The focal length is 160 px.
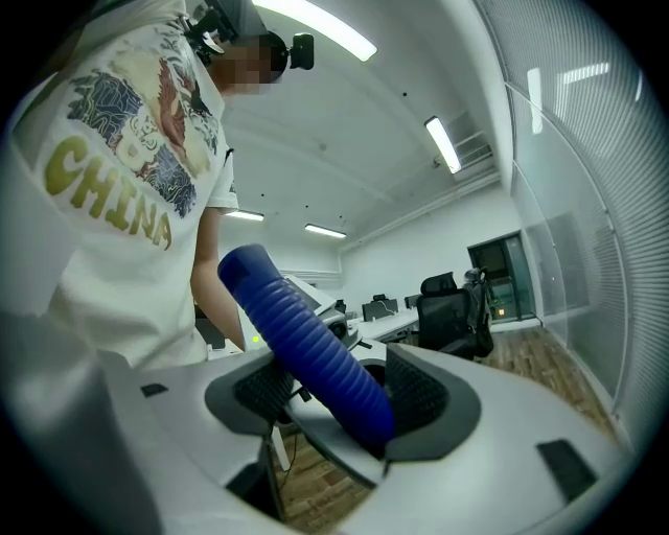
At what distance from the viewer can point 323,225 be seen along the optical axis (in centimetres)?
498.3

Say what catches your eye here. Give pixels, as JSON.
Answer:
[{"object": "handle", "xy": [314, 350]}]

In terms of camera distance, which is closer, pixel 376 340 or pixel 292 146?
pixel 376 340

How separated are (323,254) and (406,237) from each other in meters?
2.79

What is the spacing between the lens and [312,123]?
78.34 inches

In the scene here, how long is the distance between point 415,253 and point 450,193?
5.607ft

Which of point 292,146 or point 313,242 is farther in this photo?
point 313,242

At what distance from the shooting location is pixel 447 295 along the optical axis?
45.79 inches

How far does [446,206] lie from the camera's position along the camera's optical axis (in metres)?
3.29

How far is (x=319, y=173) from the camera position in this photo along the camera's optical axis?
302.3 cm

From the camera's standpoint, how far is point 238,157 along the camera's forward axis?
2246 mm

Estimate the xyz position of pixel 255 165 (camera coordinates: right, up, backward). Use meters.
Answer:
(-1.578, 1.941, -2.515)

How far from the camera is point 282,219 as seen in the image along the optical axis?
436.9 cm

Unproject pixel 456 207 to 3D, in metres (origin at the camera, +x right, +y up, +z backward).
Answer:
(2.855, 1.417, -3.116)

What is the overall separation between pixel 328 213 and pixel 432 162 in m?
2.98

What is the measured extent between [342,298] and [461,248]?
13.448ft

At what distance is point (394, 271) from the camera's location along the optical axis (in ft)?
14.21

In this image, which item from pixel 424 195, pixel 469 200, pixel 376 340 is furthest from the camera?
pixel 424 195
